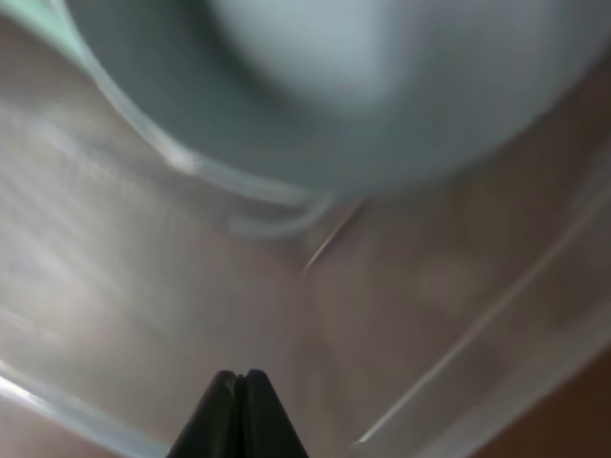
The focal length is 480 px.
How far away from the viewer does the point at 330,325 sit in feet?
0.661

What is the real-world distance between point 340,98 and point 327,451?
0.162m

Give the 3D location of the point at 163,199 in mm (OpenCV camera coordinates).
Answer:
(-54, -11, 175)

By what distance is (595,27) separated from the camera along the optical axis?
0.166 m

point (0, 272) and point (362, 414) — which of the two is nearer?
point (0, 272)

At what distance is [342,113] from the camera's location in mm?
163

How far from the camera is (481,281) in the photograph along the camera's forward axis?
199 mm

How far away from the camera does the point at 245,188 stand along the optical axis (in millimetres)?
176

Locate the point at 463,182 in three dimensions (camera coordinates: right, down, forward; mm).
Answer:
(57, -17, 183)

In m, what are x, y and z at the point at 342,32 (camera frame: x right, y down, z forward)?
(0.011, -0.063, 0.156)

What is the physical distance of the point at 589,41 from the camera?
0.548ft

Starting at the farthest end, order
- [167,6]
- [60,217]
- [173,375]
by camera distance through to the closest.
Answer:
[173,375]
[60,217]
[167,6]

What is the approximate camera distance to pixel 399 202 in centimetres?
18.4

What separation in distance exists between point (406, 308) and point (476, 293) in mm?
28

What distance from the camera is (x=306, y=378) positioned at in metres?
0.210

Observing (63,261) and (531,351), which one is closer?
(63,261)

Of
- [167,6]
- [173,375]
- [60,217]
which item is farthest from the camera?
[173,375]

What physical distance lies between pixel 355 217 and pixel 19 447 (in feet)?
0.646

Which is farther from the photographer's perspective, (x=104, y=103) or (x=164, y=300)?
(x=164, y=300)

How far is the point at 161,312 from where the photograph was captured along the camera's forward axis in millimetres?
193

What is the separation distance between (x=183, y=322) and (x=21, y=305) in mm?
70

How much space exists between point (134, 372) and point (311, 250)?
97 millimetres

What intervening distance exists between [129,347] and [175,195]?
2.92 inches
